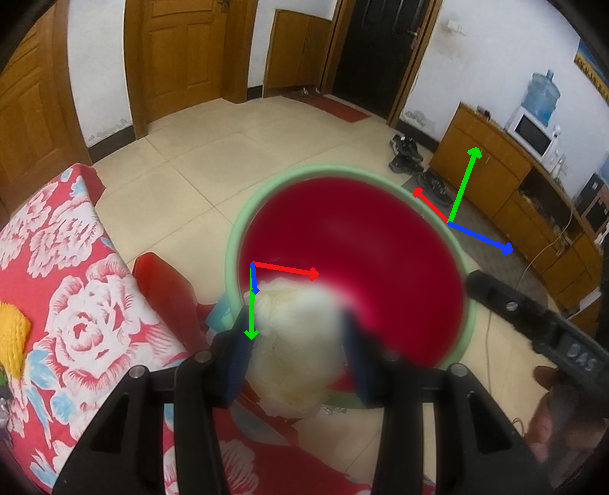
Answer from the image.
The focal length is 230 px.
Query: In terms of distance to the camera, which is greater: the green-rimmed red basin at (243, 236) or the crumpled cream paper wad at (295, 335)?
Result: the green-rimmed red basin
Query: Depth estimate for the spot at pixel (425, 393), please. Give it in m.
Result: roughly 0.061 meters
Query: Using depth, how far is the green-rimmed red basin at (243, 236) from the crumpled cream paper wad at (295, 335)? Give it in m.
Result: roughly 0.122 meters
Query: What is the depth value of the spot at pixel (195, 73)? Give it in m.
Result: roughly 1.321 meters
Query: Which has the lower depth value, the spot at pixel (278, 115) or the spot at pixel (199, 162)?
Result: the spot at pixel (199, 162)
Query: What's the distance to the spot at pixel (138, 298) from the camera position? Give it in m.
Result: roughly 0.123 meters
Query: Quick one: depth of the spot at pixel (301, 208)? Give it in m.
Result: roughly 0.274 meters
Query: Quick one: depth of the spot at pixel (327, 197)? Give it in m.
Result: roughly 0.276 meters
